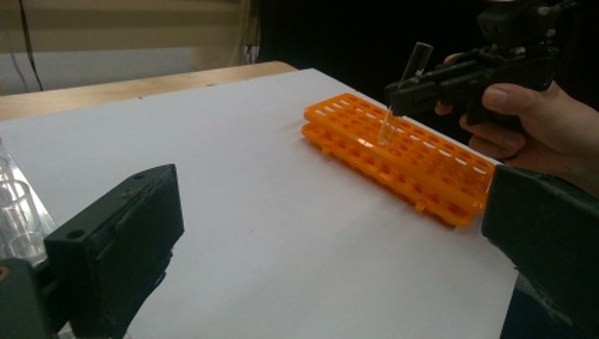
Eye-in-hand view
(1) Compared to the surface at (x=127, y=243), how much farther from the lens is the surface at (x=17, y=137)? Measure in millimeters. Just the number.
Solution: 255
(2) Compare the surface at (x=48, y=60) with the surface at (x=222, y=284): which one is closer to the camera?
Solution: surface at (x=222, y=284)
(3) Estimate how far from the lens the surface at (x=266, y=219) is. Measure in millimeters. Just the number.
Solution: 306
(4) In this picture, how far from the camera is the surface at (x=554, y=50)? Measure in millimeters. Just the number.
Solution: 246
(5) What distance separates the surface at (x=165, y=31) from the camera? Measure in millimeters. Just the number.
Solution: 1535
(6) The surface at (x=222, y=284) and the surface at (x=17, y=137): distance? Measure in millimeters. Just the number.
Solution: 279
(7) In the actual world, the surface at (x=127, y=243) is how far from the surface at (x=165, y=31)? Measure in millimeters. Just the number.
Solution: 1751
